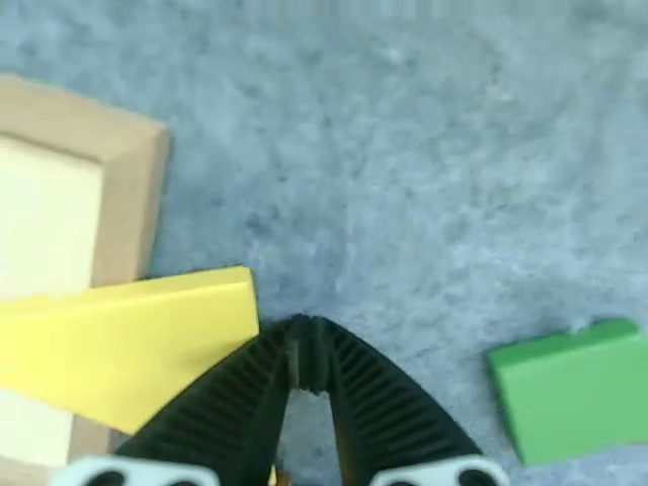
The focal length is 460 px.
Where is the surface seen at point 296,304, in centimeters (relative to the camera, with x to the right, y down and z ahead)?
(-1.0, 1.5, 11.4)

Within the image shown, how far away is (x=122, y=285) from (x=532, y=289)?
0.314 feet

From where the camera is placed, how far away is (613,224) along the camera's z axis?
10.4cm

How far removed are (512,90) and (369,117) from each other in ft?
0.098

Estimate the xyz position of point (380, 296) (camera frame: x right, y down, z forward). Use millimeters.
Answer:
(11, 13, 112)

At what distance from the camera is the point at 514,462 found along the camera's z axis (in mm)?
133

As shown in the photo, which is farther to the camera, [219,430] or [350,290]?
[350,290]

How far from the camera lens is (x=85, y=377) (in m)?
0.109

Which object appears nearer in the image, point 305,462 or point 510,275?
point 510,275

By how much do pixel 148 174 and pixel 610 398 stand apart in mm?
119

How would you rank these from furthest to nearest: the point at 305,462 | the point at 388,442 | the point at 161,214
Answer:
1. the point at 305,462
2. the point at 161,214
3. the point at 388,442

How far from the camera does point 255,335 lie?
108 millimetres

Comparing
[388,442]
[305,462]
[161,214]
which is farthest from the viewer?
[305,462]

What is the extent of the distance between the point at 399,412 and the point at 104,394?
0.072m

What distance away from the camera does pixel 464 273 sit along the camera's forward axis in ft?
0.360

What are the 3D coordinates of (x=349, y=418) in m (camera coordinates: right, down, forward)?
(0.003, 0.034, 0.088)

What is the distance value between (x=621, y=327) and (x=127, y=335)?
0.373 ft

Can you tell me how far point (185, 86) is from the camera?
95 millimetres

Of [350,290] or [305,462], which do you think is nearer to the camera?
[350,290]

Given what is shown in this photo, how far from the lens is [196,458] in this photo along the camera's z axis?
77 millimetres

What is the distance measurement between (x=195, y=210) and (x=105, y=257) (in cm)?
2.2

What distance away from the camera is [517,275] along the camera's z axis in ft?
0.360

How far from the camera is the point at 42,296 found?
0.111m
